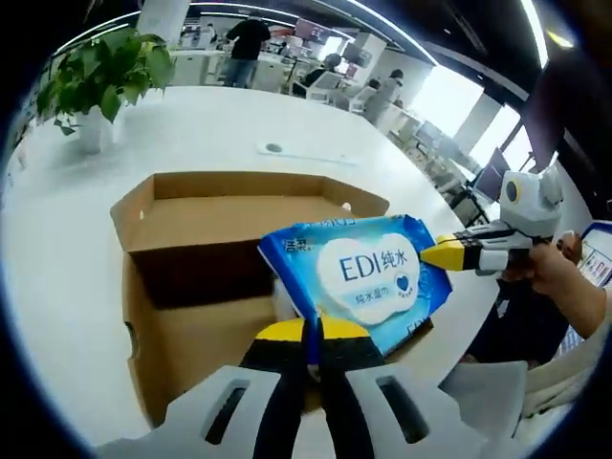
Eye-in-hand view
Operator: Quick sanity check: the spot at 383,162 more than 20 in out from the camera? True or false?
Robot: True.
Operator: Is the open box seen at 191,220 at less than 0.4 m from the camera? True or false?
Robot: True.
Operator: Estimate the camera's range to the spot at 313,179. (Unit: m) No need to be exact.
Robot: ~0.36 m.
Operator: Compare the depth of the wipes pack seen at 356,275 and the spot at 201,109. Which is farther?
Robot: The spot at 201,109.
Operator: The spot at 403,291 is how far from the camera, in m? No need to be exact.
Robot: ~0.16 m.
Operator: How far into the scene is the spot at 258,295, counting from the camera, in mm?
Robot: ~230 mm.
